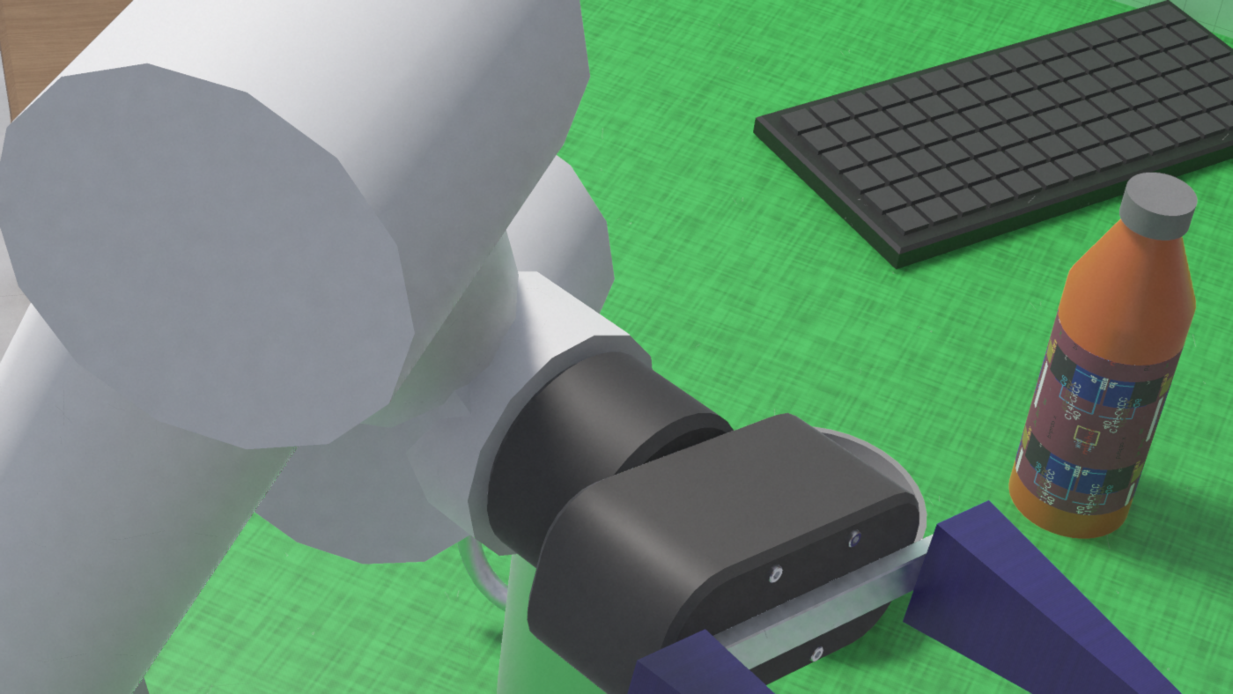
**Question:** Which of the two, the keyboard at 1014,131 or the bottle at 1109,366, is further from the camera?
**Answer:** the keyboard

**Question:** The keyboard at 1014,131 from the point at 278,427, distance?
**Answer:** 86.7 centimeters

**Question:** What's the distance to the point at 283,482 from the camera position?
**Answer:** 74.1 centimeters

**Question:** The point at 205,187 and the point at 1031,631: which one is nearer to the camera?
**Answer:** the point at 205,187

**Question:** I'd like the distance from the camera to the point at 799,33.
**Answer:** 143.5 centimeters

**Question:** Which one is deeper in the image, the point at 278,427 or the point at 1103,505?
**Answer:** the point at 1103,505

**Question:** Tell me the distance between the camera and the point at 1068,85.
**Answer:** 139.5 centimeters

